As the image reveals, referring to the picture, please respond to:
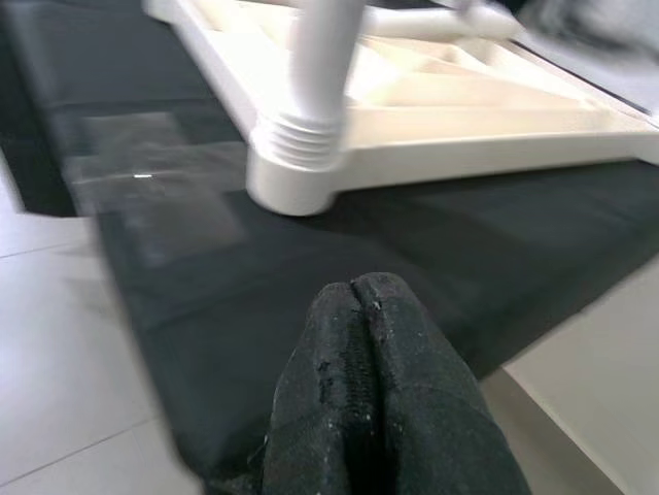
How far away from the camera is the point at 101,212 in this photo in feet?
0.758

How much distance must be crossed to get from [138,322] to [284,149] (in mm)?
112

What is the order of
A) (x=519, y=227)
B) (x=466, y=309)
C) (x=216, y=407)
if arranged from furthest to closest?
(x=519, y=227), (x=466, y=309), (x=216, y=407)

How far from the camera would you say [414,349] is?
0.067m

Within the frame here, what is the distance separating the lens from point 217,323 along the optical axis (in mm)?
196

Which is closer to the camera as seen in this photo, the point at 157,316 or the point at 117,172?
the point at 157,316

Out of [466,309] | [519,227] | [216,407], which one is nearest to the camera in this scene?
[216,407]

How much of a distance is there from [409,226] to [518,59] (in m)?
0.455

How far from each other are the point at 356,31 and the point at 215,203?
12.6cm

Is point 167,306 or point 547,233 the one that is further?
point 547,233

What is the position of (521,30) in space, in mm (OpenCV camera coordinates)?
(286, -333, 658)

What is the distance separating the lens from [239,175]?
0.279m

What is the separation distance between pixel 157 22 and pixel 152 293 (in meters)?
0.356

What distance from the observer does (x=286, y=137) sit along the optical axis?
221 mm

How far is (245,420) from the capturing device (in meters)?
0.168

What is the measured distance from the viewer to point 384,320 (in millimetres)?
73

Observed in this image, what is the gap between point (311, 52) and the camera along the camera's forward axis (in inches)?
7.68

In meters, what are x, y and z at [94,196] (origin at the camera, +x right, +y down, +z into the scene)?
(-0.140, -0.027, 0.239)

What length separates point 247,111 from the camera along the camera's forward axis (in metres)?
0.298

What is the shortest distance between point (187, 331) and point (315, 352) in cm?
13.8

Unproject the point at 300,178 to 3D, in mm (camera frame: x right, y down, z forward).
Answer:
(-21, -37, 238)

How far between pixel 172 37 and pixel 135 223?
0.885ft
